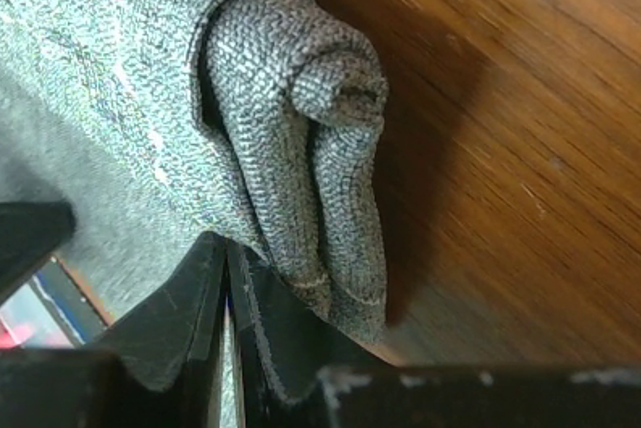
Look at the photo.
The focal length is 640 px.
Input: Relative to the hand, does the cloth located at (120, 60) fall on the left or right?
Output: left
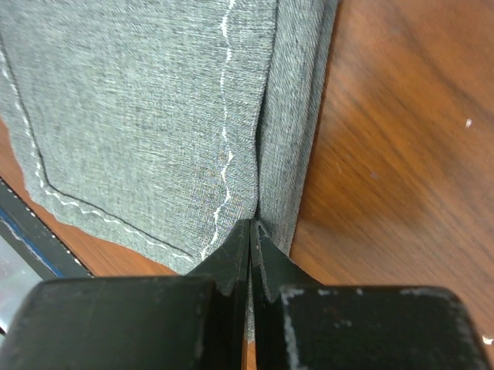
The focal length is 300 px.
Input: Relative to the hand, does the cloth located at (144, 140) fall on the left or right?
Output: left
